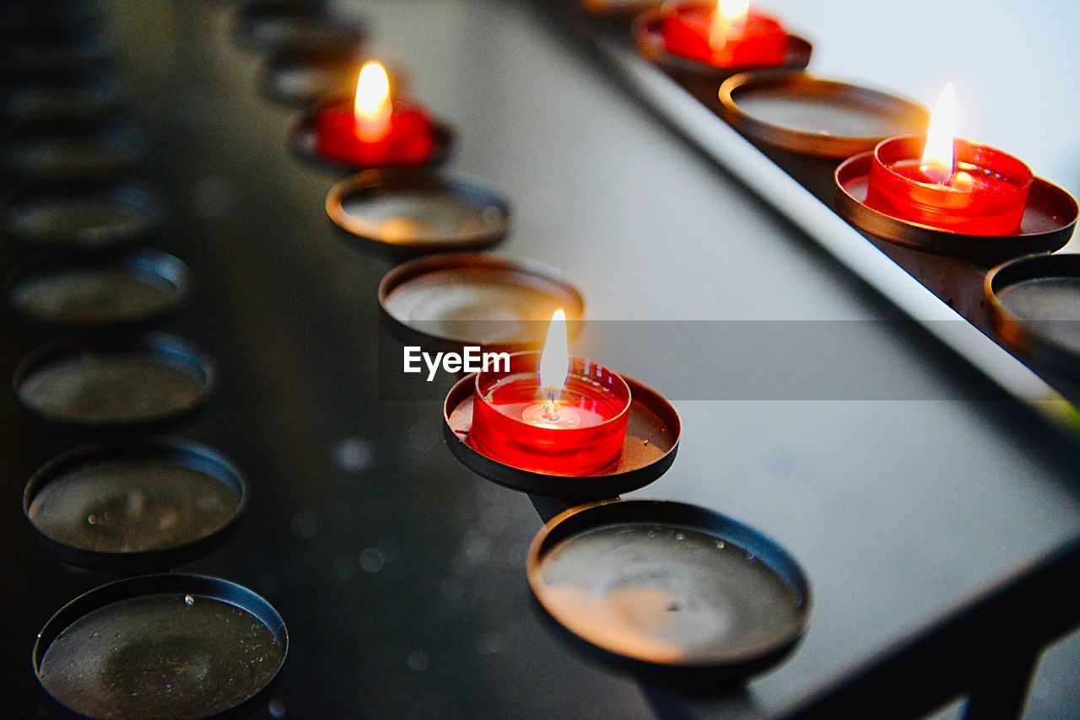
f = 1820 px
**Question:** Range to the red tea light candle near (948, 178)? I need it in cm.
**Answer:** 44.7 cm

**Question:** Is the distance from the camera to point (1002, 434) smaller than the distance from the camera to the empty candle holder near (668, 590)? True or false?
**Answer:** false

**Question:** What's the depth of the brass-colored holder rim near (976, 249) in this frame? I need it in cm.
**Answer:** 42.4 cm

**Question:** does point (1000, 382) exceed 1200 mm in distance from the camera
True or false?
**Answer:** false

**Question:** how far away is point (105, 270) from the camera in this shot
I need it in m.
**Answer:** 0.632 m

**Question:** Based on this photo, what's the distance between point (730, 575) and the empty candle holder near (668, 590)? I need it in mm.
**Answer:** 15 mm

